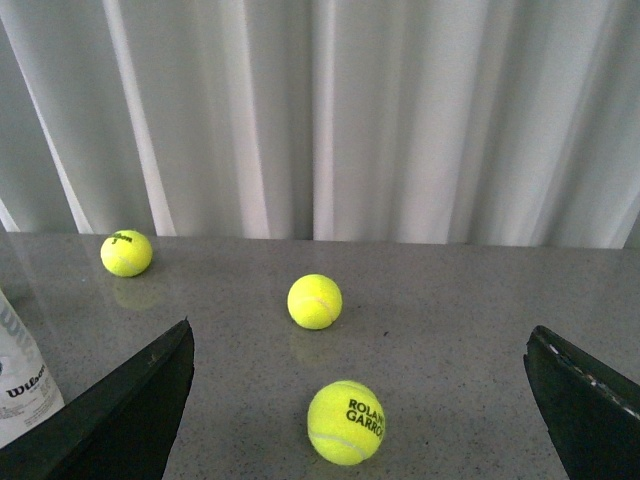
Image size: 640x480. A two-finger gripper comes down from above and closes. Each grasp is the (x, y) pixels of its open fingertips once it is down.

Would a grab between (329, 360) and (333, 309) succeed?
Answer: No

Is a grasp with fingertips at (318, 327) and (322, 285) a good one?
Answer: Yes

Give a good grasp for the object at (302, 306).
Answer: [[282, 309], [347, 299]]

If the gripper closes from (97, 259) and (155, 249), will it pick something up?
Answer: Yes

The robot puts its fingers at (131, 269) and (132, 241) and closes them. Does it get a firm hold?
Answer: Yes

